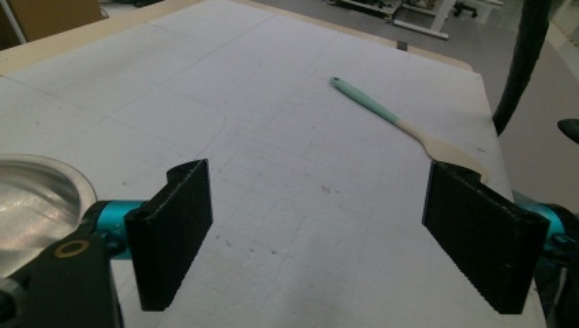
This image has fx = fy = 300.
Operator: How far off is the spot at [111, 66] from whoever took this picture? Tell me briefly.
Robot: Roughly 33.8 cm from the viewpoint.
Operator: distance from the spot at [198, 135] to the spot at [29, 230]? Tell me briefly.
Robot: Looks like 13.7 cm.
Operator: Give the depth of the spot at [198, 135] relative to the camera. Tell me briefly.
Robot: 27.3 cm.
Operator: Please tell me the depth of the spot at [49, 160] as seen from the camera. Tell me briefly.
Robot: Maybe 22.5 cm.
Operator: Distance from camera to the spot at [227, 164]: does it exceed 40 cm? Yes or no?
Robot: no
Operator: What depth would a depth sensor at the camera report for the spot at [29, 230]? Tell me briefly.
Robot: Approximately 18.5 cm.
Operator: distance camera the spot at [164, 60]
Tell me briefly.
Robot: I'd say 36.5 cm.
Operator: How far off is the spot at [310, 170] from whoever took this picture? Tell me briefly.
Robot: Roughly 26.2 cm from the viewpoint.
